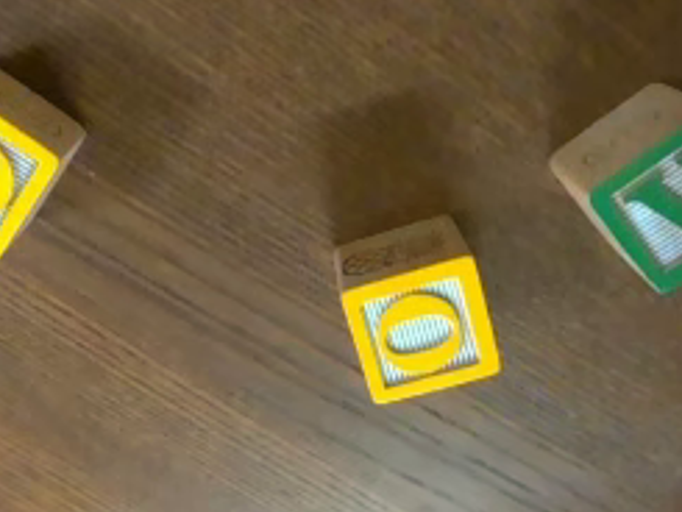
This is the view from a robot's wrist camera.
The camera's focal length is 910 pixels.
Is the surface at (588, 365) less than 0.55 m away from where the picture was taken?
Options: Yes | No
Yes
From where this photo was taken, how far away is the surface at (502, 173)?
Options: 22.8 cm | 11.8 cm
22.8 cm
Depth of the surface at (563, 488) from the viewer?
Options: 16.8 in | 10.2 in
10.2 in
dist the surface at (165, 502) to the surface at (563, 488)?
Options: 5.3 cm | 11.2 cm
11.2 cm
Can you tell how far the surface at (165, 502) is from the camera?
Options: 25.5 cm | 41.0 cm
25.5 cm
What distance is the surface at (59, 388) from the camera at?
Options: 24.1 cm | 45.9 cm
24.1 cm
